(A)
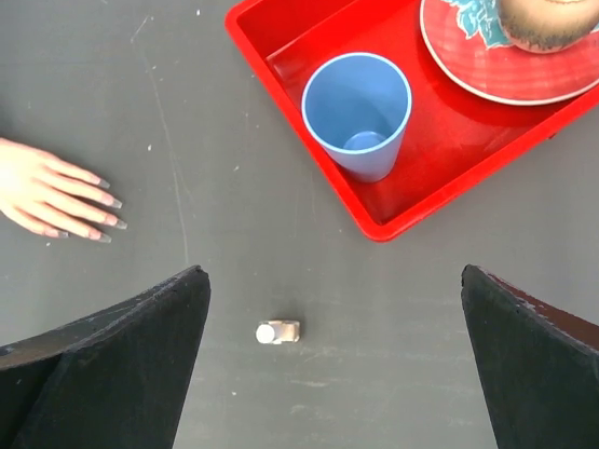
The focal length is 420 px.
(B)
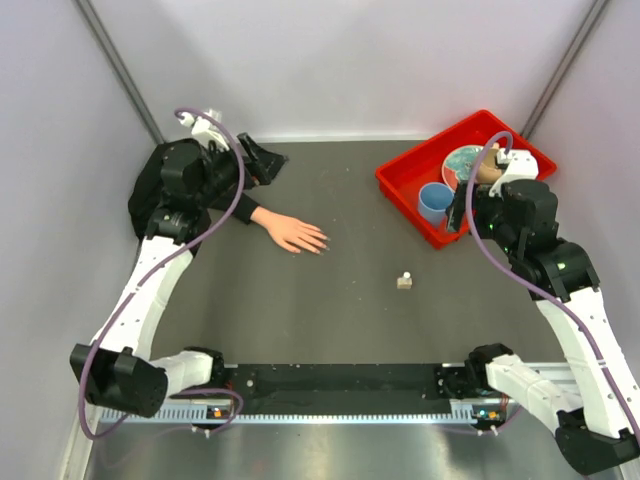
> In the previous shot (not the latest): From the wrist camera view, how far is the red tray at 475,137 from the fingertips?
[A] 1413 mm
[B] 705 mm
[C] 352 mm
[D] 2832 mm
[C] 352 mm
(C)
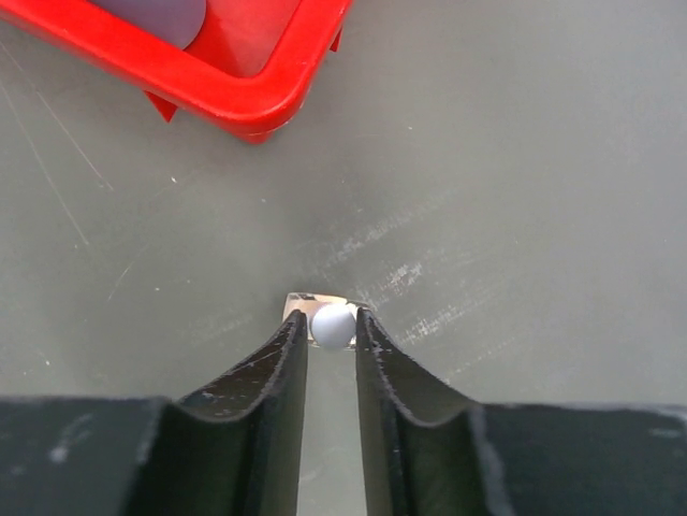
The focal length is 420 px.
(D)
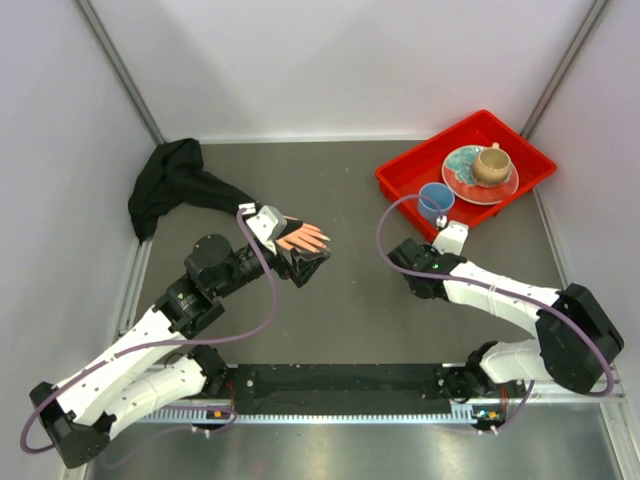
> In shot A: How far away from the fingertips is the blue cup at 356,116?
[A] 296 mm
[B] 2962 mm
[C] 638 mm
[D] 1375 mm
[A] 296 mm
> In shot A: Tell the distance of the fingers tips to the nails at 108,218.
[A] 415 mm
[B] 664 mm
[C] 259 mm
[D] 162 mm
[A] 415 mm
